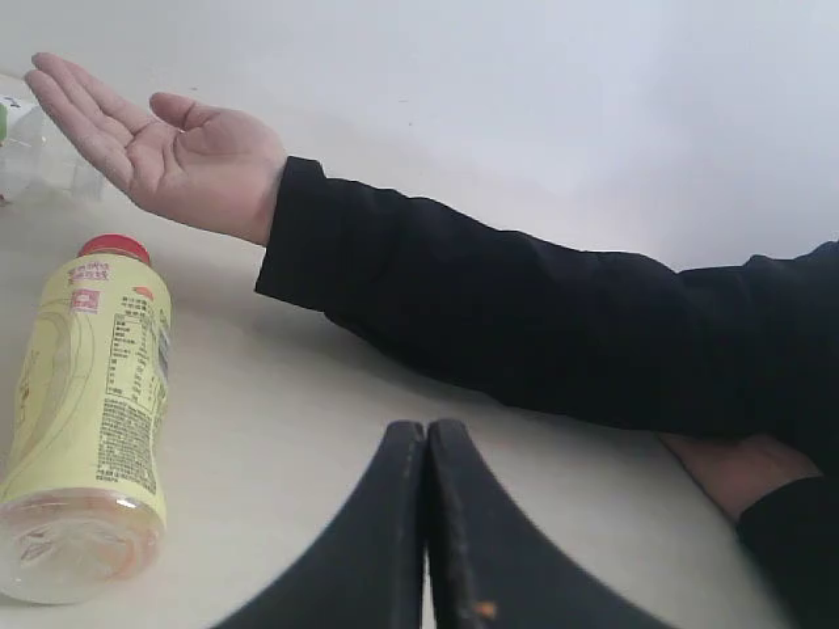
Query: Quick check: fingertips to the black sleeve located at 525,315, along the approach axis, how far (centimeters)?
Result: 25.5 centimeters
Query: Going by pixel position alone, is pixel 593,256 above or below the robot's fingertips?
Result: Above
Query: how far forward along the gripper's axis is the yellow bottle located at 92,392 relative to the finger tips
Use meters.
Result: 0.137 meters
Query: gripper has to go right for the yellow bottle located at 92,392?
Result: No
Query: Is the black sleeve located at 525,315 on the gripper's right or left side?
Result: Right
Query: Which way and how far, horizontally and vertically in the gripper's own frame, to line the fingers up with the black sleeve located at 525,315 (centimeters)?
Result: Right by 6.5 centimeters, down by 7.6 centimeters
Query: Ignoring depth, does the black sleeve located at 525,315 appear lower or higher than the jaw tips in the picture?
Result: Higher
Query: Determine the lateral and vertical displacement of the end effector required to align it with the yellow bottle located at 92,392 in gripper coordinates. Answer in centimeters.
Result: Left by 13.4 centimeters, down by 6.0 centimeters
